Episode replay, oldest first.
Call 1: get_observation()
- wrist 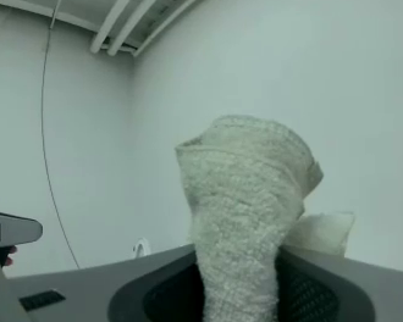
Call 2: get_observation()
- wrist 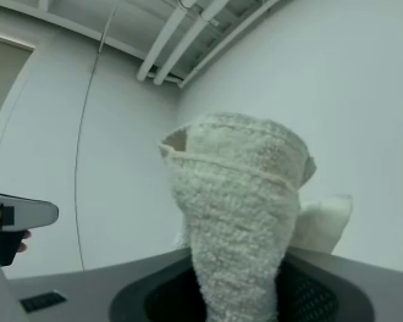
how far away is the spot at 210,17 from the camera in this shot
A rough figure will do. 118 centimetres
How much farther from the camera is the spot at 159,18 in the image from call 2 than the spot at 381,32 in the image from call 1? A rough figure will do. 114 centimetres
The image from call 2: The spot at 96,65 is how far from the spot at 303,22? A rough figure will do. 196 centimetres
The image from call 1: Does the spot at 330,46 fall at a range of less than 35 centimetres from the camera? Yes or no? No
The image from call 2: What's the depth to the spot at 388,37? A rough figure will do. 42 centimetres
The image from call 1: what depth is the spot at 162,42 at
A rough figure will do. 167 centimetres
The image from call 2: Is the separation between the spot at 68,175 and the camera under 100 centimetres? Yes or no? No
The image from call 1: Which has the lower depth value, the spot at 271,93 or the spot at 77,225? The spot at 271,93
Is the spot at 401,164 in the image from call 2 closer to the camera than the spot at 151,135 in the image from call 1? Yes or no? Yes
